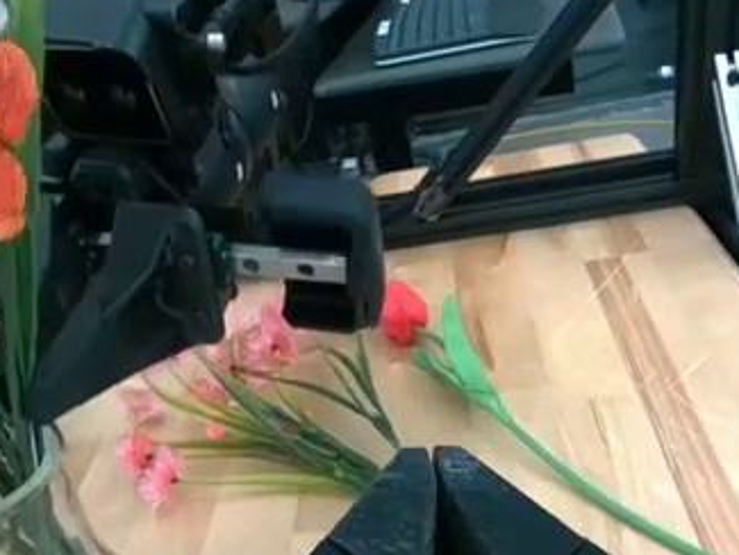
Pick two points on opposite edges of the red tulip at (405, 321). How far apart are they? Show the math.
Actual span: about 4.2 cm
Edge pixels: (405, 283), (405, 344)
Span in pixels = 344 - 283 = 61 px
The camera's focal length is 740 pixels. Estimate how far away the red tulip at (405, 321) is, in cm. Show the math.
Distance from the camera = focal length * actual span / span in pixels = 740 * 4.2 / 61 = 51.0 cm
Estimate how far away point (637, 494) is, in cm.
35.1
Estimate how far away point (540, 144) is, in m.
0.73
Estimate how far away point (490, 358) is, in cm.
46.4
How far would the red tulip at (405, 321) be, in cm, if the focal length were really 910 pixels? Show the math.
Distance from the camera = focal length * actual span / span in pixels = 910 * 4.2 / 61 = 62.7 cm
